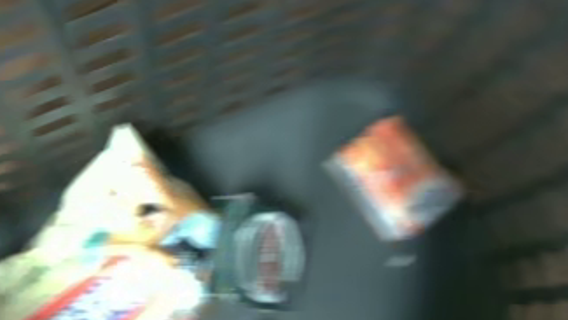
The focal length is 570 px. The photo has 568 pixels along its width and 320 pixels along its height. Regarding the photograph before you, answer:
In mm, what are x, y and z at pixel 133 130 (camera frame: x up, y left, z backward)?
(18, 93, -344)

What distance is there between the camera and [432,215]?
39.2 cm

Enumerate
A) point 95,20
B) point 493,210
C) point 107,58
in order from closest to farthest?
point 95,20 < point 107,58 < point 493,210

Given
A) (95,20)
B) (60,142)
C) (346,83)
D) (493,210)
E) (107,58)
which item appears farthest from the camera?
(346,83)

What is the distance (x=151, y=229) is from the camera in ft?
1.074

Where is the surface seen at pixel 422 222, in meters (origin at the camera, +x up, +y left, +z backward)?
(-0.042, -0.091, -0.389)

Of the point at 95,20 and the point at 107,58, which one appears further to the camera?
the point at 107,58

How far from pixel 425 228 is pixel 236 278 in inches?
5.85

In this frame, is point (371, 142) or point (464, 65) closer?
point (464, 65)

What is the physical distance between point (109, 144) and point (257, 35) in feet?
0.379

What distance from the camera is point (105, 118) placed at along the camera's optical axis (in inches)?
12.41

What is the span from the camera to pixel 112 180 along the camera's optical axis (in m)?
0.322

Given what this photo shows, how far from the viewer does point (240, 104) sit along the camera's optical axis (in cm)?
38.9

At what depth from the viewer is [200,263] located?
0.341 meters

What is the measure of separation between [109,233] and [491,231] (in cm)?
25.4

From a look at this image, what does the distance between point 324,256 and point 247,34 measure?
0.169 m

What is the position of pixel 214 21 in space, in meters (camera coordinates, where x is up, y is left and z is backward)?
(0.068, 0.035, -0.278)

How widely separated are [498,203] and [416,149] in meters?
0.064

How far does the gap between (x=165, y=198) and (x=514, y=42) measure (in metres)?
0.212

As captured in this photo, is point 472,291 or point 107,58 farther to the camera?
point 472,291

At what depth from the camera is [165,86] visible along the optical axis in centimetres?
31.4

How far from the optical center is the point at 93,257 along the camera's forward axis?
12.79 inches

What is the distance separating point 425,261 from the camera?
16.09 inches
